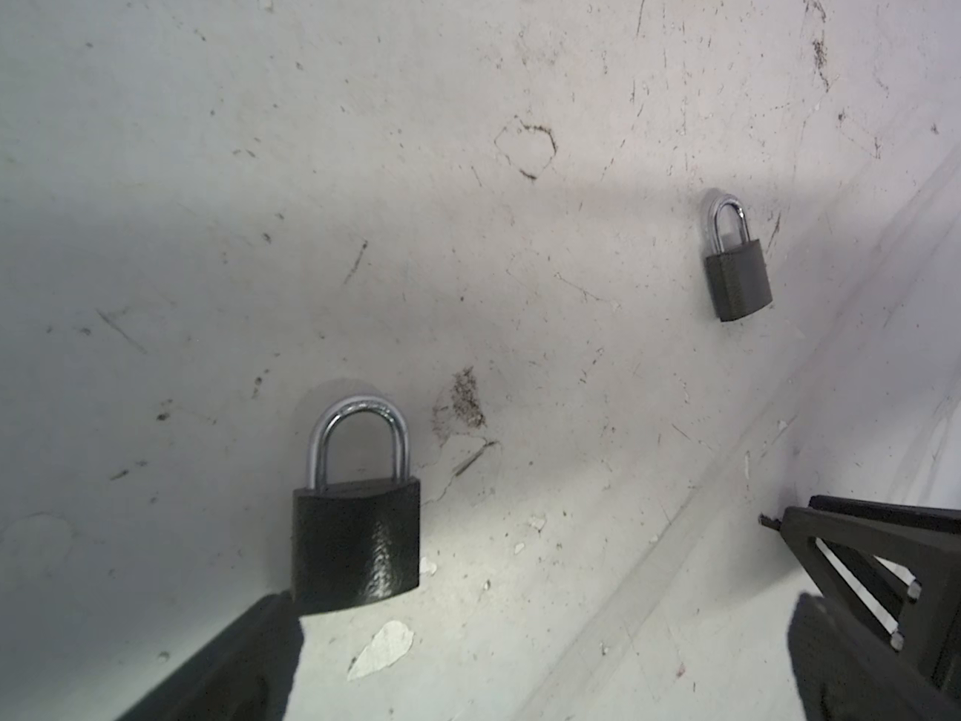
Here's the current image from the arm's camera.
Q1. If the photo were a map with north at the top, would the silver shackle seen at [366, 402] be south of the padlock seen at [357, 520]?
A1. no

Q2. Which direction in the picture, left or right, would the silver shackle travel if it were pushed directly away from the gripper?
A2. left

